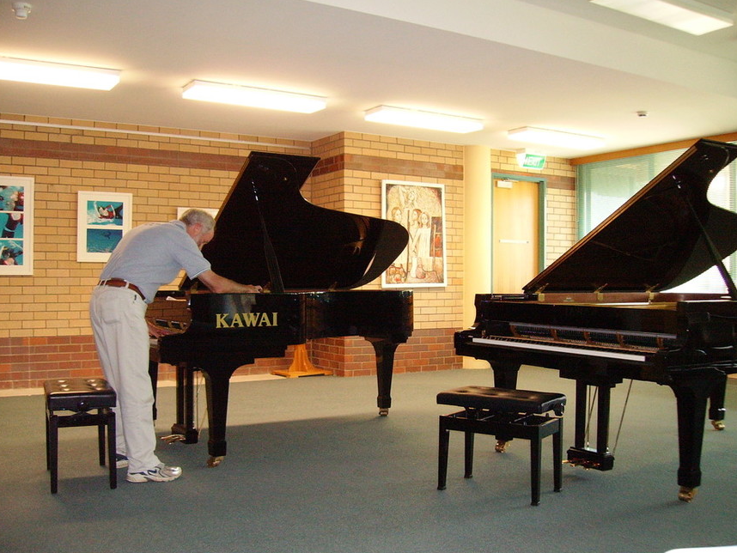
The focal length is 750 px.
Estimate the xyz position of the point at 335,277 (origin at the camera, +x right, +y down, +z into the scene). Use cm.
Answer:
(-27, 1, 605)

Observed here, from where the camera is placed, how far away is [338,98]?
7259 mm

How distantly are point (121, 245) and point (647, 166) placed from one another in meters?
7.84

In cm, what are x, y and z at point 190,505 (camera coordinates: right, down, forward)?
(-92, 118, 385)

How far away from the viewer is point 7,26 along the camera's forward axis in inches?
203

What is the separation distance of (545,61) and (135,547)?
15.6ft

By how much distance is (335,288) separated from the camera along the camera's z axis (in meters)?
6.10

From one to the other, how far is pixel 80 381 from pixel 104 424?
1.40ft

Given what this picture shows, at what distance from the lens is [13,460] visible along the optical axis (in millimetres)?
4758

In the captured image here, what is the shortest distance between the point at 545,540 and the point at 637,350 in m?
1.15

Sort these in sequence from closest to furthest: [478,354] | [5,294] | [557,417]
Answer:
[557,417]
[478,354]
[5,294]

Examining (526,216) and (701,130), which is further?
(526,216)

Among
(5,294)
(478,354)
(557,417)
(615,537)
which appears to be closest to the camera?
(615,537)

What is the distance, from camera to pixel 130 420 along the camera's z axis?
13.8 ft

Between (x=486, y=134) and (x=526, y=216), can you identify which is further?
(x=526, y=216)

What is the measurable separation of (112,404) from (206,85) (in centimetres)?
347

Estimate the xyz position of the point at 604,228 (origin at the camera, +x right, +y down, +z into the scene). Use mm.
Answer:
(1376, -278, 4379)

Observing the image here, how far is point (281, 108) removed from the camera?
7354mm

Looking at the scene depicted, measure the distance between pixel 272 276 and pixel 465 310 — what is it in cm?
511

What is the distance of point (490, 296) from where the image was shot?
16.2ft

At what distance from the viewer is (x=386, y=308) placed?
19.2 ft

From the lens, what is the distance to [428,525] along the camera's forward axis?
11.5 ft

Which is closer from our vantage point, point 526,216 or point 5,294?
point 5,294
